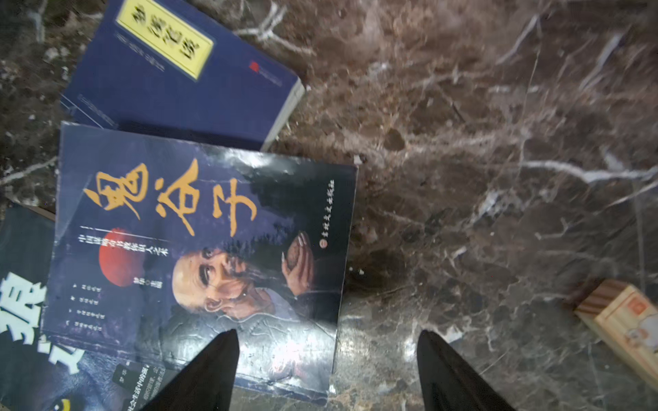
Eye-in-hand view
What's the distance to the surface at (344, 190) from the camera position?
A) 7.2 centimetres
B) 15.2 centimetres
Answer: B)
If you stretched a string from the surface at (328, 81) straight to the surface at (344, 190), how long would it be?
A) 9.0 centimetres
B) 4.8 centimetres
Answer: A)
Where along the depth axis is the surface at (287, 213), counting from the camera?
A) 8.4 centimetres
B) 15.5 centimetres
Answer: B)
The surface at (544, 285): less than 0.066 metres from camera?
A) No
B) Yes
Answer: A)
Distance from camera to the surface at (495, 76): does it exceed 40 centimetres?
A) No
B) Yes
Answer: A)
